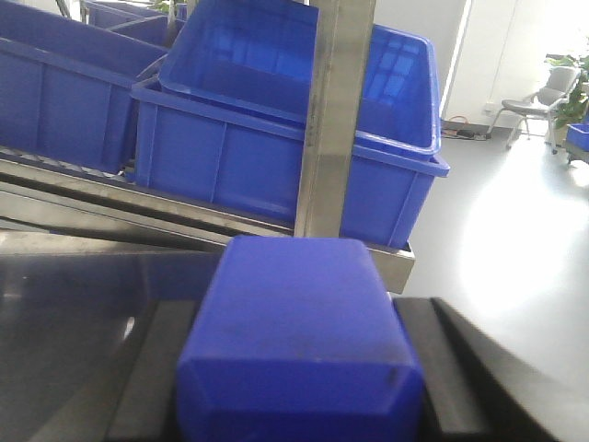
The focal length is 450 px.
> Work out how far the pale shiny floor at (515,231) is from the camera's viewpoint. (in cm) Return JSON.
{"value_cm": 269.3}
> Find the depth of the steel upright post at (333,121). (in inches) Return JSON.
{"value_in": 21.6}
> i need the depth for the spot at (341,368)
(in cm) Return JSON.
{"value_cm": 7.3}
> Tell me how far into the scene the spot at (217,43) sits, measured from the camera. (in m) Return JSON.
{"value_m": 0.849}
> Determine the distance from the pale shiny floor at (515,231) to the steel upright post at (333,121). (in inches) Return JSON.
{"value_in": 98.4}
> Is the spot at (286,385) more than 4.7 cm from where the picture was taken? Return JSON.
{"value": true}
